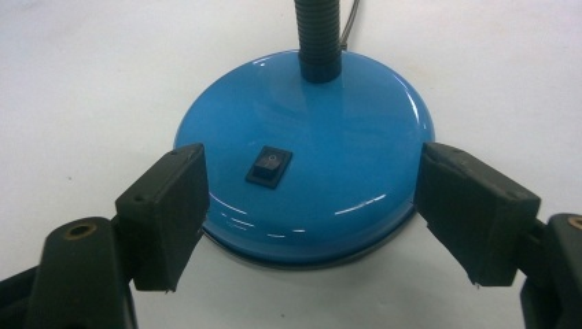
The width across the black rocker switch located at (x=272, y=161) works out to 1.4 cm.
